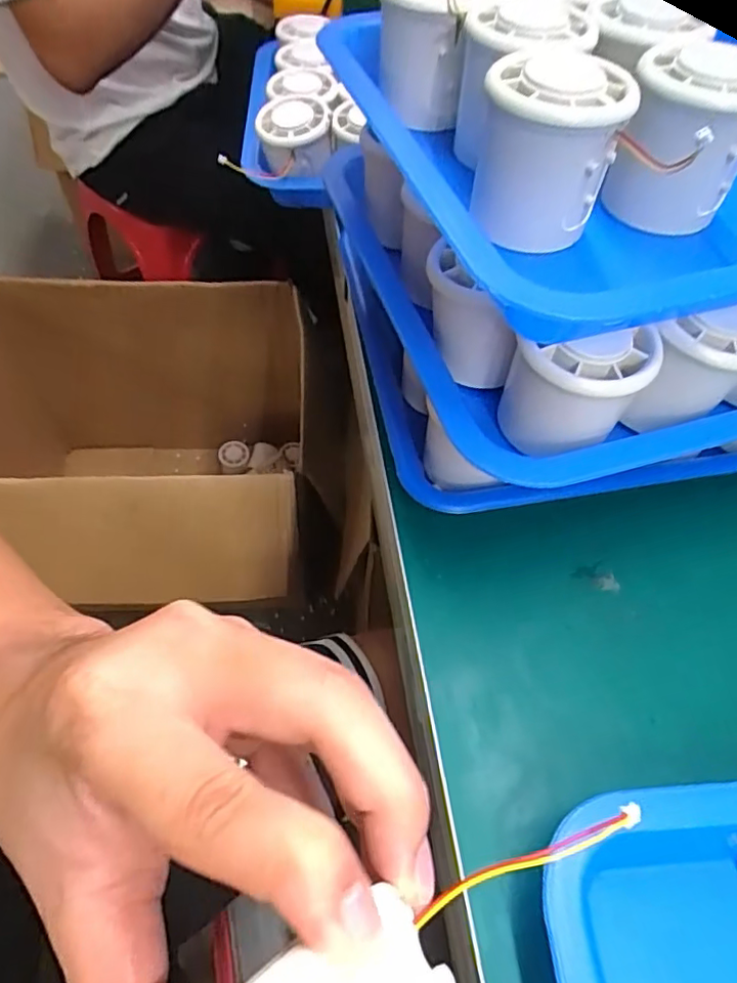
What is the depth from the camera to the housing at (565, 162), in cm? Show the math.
Opposite edges: (553, 45), (552, 253)
True size across the view ≈ 8.8 cm
Size in the image = √((553 − 552)² + (253 − 45)²) = 208 px
Focal length ≈ 600 px
Depth = focal length × true size / size in the image = 600 × 8.8 / 208 = 25.4 cm
